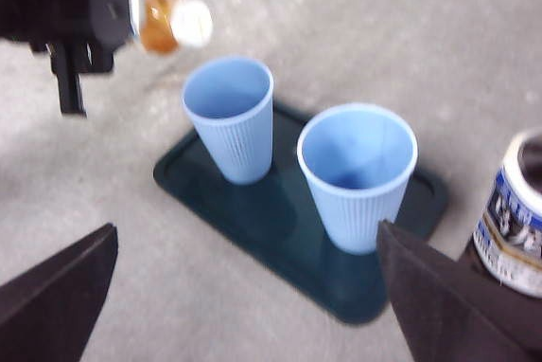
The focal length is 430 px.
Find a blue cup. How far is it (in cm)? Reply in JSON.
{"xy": [358, 149], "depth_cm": 36.3}
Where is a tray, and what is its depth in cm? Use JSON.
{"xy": [270, 217], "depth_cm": 40.8}
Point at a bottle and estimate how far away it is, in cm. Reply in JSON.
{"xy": [502, 250], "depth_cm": 22.8}
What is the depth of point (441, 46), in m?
0.522
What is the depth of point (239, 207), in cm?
42.2
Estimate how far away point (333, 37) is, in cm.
57.4
